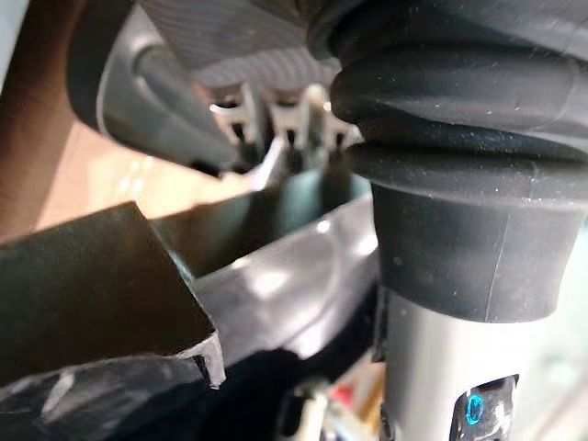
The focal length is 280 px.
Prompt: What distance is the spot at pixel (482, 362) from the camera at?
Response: ~8.0 centimetres.

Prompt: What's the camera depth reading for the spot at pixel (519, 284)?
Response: ~6.9 centimetres.

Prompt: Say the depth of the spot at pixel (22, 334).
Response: ~7.9 centimetres.

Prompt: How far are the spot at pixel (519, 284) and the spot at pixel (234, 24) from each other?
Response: ~10.1 centimetres.

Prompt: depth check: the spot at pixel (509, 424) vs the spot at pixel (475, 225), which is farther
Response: The spot at pixel (509, 424).

